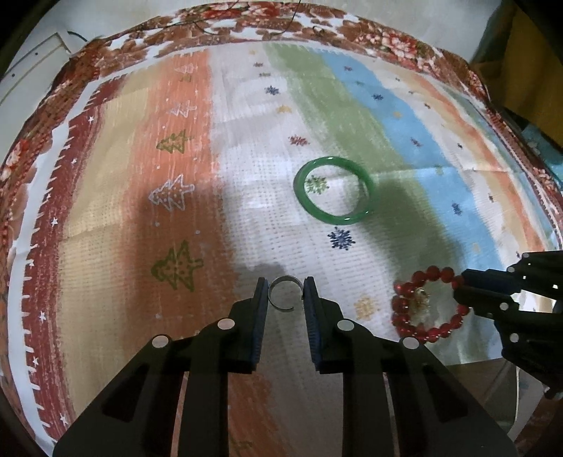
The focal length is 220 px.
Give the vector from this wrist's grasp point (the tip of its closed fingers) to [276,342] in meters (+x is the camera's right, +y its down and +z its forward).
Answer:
(-0.006, 0.039, 0.001)

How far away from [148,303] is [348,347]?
0.451 feet

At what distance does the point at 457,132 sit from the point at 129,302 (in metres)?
0.592

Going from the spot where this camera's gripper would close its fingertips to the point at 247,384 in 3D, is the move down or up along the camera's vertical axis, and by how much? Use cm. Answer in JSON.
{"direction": "down", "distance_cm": 6.4}

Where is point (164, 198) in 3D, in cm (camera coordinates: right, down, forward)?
(-10.5, -2.9, 16.7)

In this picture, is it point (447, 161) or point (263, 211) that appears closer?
point (263, 211)

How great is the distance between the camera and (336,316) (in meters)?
0.087

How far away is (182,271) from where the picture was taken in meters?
0.145

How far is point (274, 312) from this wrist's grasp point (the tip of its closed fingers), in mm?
24

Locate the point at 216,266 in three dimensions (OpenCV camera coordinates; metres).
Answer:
(-0.049, 0.025, 0.151)

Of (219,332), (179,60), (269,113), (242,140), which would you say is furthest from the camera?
(179,60)

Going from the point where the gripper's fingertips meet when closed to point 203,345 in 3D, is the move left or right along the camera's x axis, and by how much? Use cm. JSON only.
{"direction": "left", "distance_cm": 2.9}

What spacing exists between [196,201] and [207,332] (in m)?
0.124

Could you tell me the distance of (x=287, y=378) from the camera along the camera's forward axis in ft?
0.393

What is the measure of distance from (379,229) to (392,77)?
45.1cm

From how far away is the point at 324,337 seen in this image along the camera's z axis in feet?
0.245

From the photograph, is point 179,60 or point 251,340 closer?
point 251,340

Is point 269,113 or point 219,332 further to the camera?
point 269,113

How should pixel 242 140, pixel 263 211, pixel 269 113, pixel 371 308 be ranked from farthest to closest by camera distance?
pixel 269 113 → pixel 242 140 → pixel 263 211 → pixel 371 308

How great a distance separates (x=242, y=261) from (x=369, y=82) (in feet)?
1.371

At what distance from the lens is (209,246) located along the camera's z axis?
156 millimetres

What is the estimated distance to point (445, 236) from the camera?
194 millimetres

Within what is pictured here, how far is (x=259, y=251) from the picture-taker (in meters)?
0.160

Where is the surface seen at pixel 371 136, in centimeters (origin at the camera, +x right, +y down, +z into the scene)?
(11.1, -12.3, 24.3)

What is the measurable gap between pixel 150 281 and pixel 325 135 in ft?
0.749

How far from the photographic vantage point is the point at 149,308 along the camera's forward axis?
128 millimetres

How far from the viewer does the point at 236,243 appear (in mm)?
160
